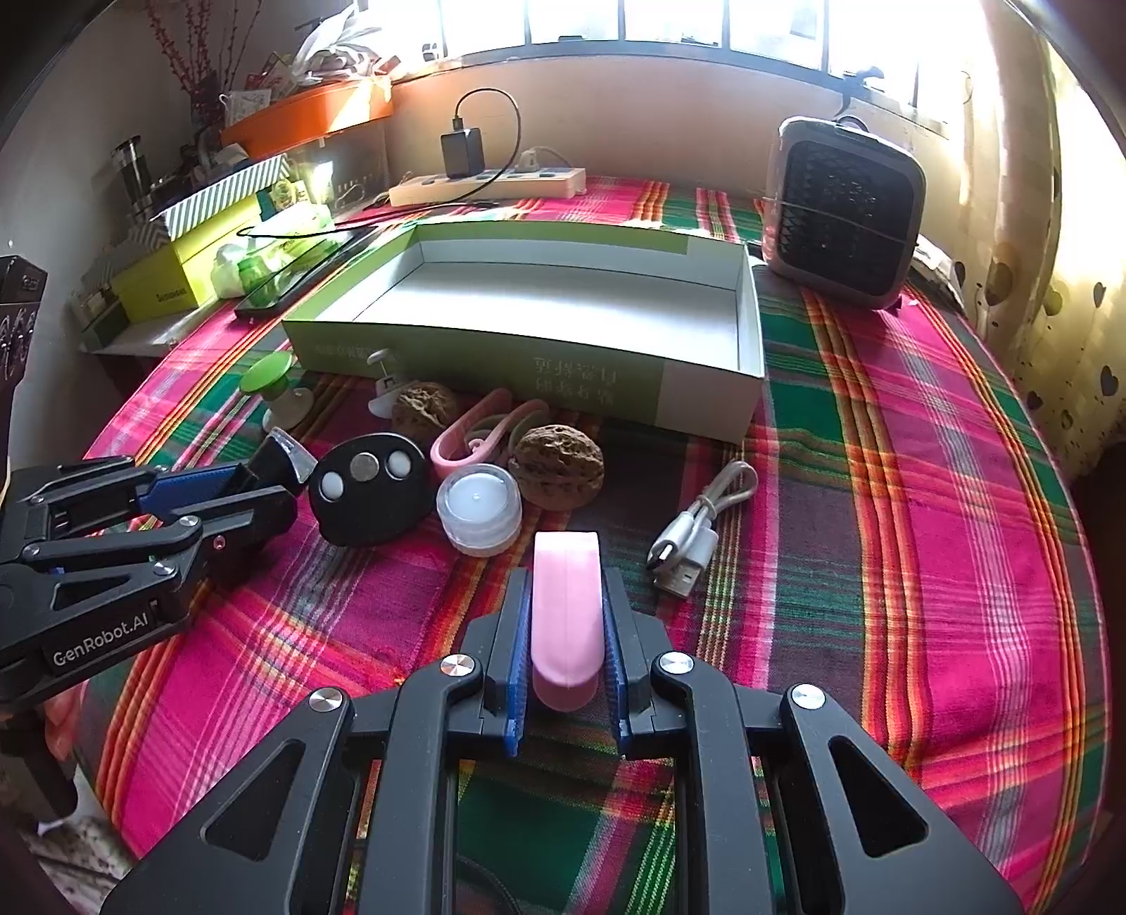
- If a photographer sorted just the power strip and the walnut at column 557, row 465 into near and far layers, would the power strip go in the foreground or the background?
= the background
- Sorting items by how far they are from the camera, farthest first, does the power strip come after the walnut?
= no
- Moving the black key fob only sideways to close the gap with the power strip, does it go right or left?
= right
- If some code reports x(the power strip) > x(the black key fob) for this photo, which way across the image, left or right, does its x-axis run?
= right
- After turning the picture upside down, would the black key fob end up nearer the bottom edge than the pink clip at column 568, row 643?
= yes
